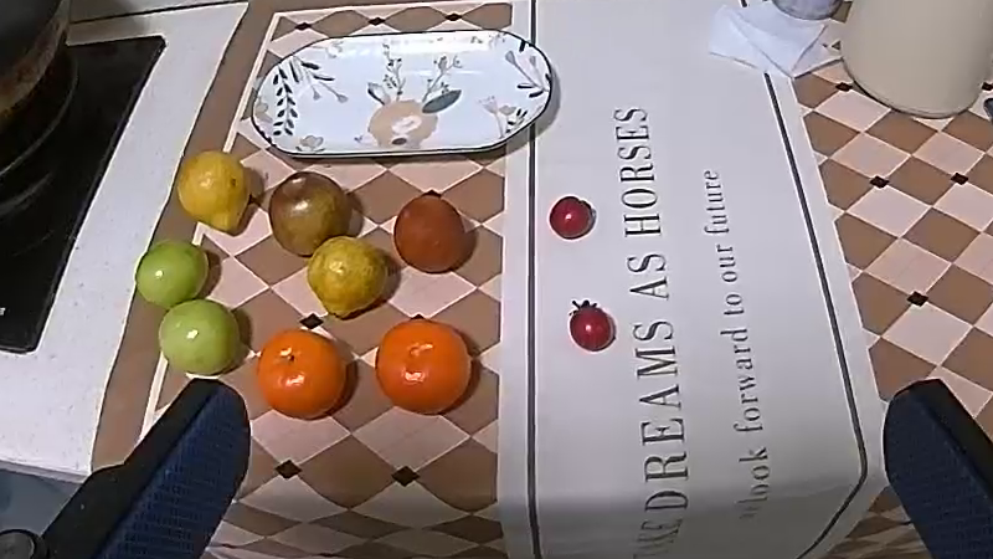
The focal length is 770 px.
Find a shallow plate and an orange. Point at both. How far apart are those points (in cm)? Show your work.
Shallow plate: pixel (449, 92), depth ≈ 69.8 cm
Orange: pixel (422, 355), depth ≈ 48.3 cm
Difference across the image ≈ 19.1 cm
Depth difference = 69.8 − 48.3 = 21.5 cm
Distance = √(difference across the image² + depth difference²) = √(19.1² + 21.5²) = 28.8 cm
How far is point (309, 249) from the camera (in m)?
0.568
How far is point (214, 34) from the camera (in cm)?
78.2
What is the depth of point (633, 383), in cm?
51.4
